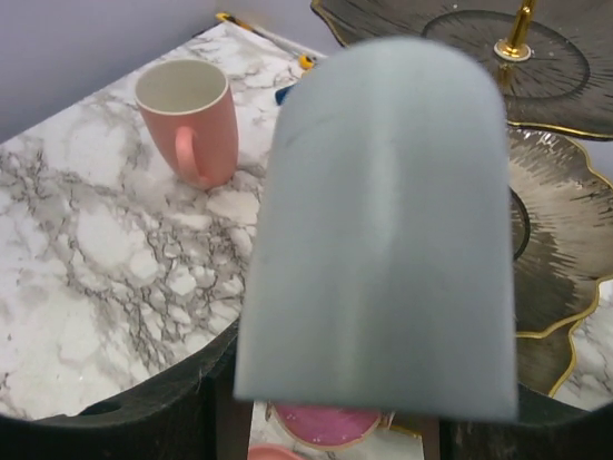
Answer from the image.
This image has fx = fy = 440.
Dragging the pink mug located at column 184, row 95 to the right in the image: toward the centre or away from the centre?
toward the centre
In an unaltered print of this photo, which half, right or left, should you tell a friend to check for the pink mug?
left
